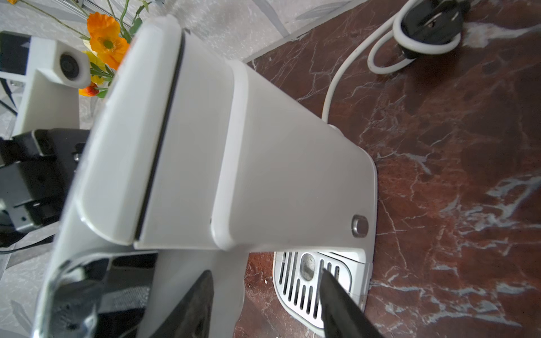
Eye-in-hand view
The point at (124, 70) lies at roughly 0.07 meters from the camera.
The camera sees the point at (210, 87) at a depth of 0.09 meters.
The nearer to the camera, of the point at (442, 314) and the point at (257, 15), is the point at (442, 314).
